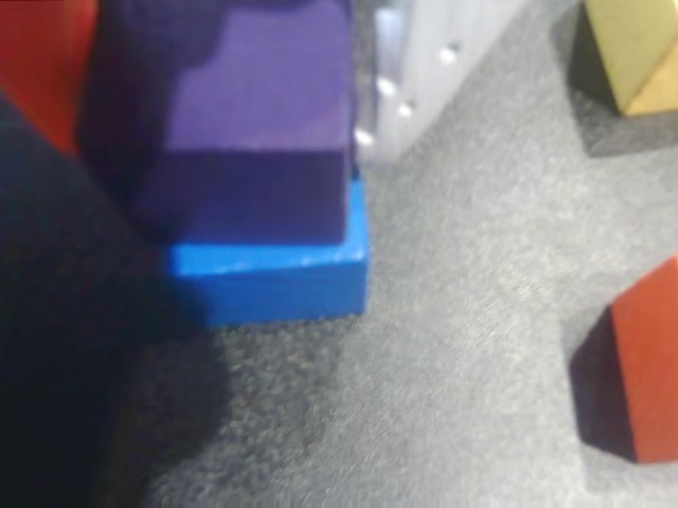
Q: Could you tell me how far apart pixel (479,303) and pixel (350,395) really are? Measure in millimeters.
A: 10 millimetres
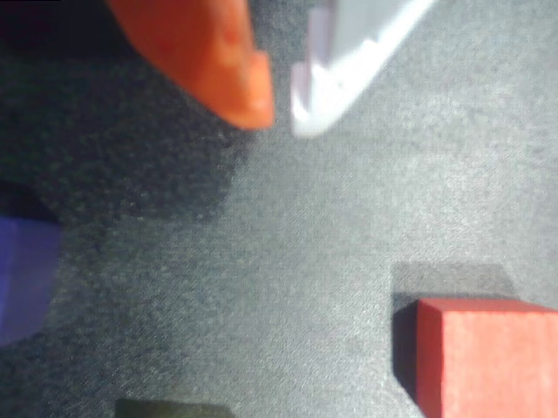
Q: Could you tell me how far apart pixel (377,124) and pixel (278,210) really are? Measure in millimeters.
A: 33 millimetres
